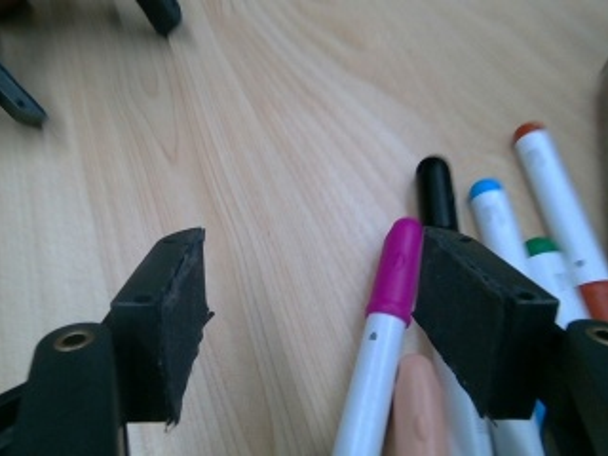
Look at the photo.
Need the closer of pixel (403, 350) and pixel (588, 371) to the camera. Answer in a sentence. The closer one is pixel (588, 371).
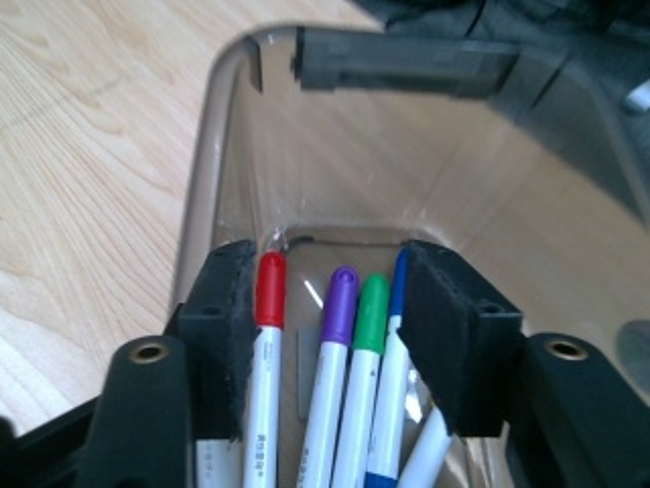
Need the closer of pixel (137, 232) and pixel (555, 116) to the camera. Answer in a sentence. The closer one is pixel (555, 116).
